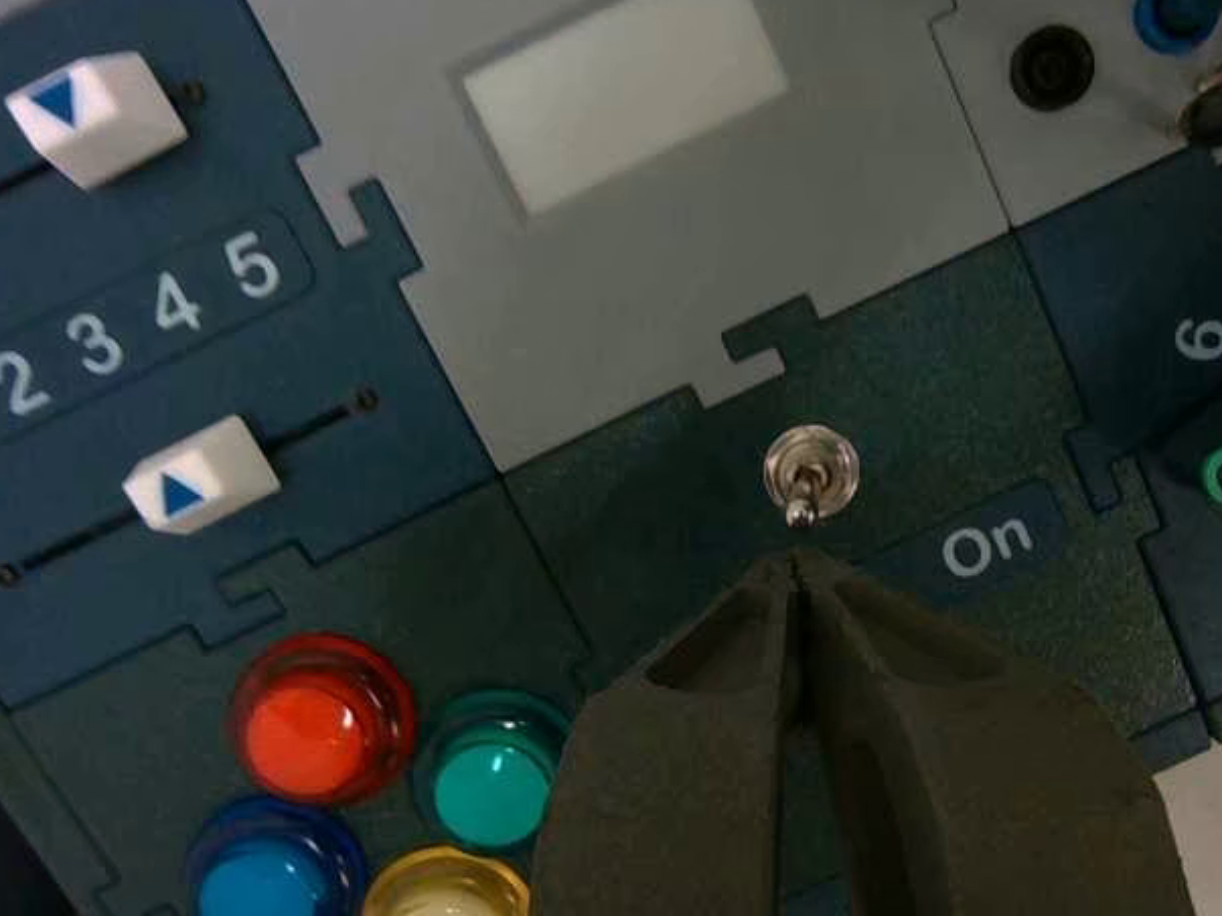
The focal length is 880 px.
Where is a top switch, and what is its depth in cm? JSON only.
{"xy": [96, 116], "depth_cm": 12.6}
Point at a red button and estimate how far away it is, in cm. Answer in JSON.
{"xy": [323, 708], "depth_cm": 15.0}
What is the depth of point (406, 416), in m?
0.151
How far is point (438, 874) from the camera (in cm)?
16.2
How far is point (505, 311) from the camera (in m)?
0.149
